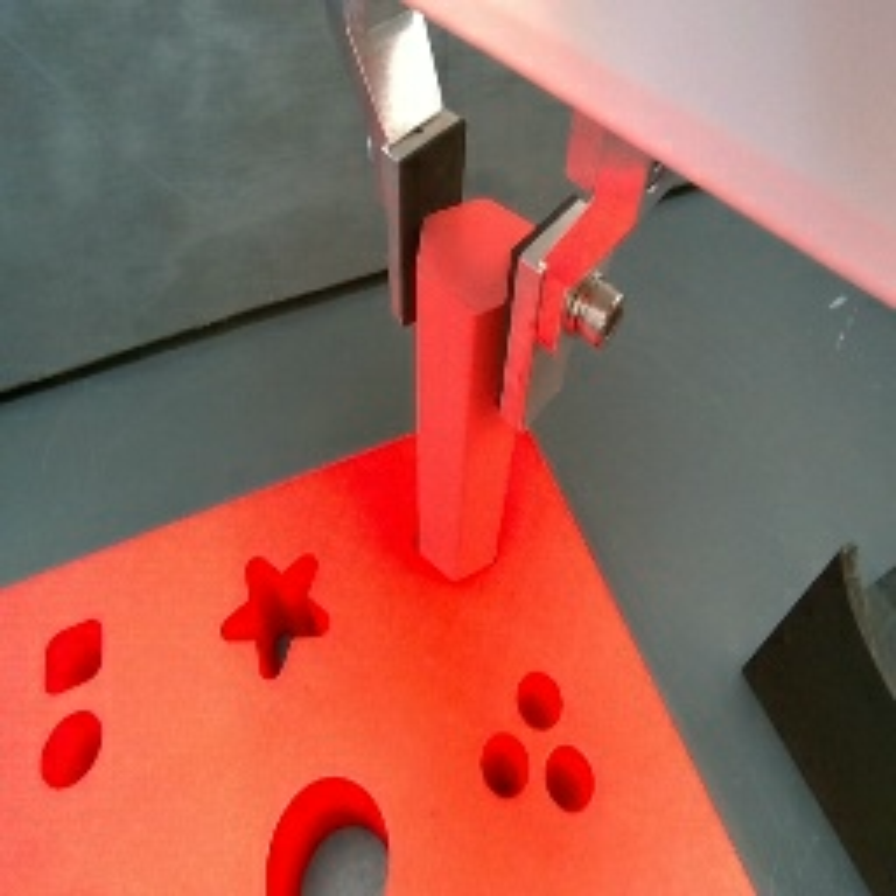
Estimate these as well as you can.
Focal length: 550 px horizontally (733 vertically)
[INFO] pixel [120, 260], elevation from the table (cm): 3.7
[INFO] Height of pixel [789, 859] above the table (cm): 0.0
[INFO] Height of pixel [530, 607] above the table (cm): 5.0
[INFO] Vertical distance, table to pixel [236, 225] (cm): 3.8
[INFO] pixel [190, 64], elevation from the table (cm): 9.2
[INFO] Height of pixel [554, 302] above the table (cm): 15.6
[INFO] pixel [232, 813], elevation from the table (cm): 5.0
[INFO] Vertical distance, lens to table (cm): 22.9
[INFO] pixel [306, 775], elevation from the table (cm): 5.0
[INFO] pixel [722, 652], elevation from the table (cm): 0.0
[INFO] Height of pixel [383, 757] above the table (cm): 5.0
